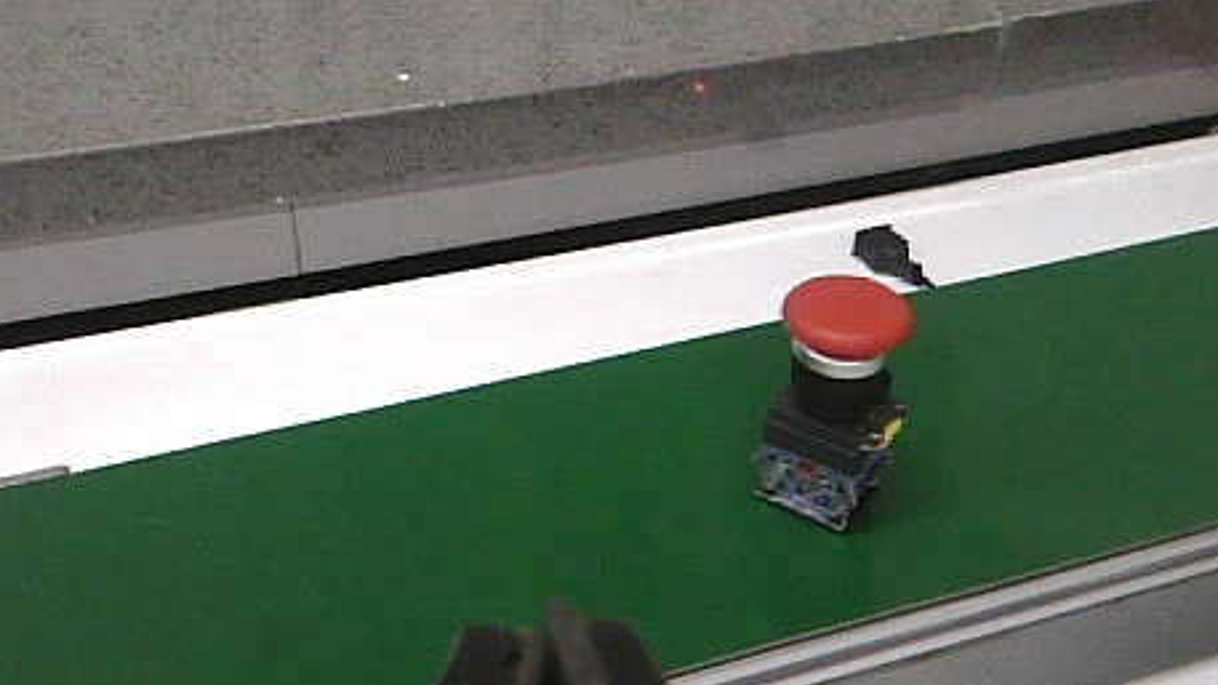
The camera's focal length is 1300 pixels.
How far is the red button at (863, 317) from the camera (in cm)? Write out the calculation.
True span ≈ 3.6 cm
Opposite edges: (784, 317), (910, 317)
Span in pixels = 910 - 784 = 126 px
Depth = focal length · true span / span in pixels = 1300 · 3.6 / 126 = 37.1 cm
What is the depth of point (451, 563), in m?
0.418
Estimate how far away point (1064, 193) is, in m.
0.724
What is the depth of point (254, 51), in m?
0.654
